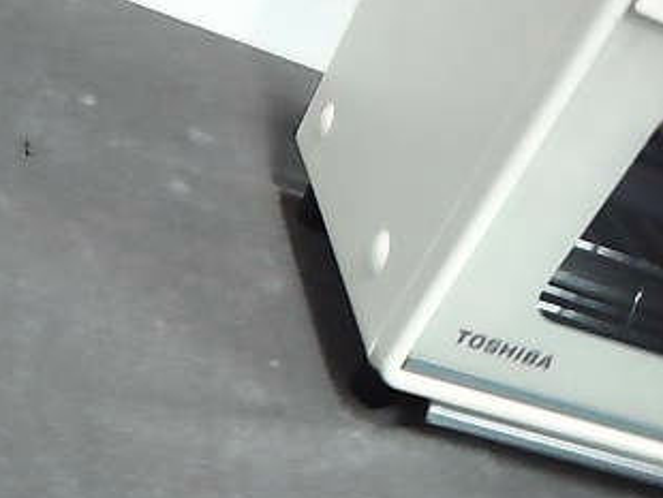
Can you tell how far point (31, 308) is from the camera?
34.7 cm

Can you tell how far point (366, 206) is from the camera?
40.8 cm

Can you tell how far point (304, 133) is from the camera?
50.9 cm

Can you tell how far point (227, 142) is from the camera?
56.0 cm

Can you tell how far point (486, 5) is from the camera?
36.5 cm

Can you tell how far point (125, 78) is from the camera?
57.3 cm

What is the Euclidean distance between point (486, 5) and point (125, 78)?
27.3 cm

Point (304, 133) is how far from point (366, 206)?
11.3 cm

